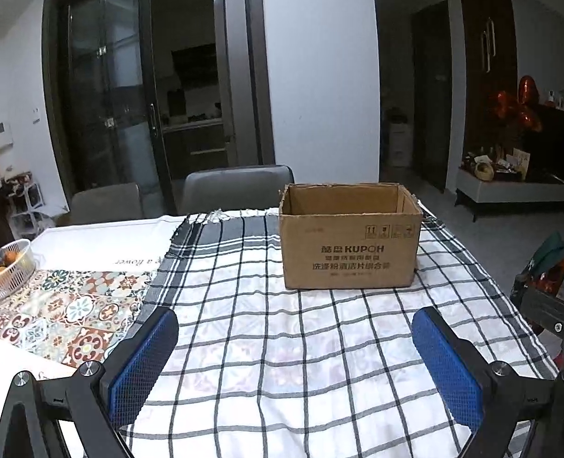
Guess how far the surface at (481, 61) is from the lens. Report lengths in meters. Round it.
Approximately 1.7m
Checking: how far is the surface at (492, 236) from the surface at (158, 145)? Report lengths in meters. Round it.
Approximately 2.5m
Calculate the distance from the surface at (445, 202) to the surface at (386, 167). Report lengths in meters. Round it.
Approximately 1.2m
How much greater is the camera distance to the surface at (472, 109) than to the surface at (219, 60)? Report lengths in meters. Round it.
Approximately 0.5m
I'd like to know which is nearer the camera: the surface at (386, 167) or the surface at (492, 236).
The surface at (492, 236)
Tell me which of the surface at (445, 202) and the surface at (158, 145) sits nearer to the lens.
The surface at (158, 145)
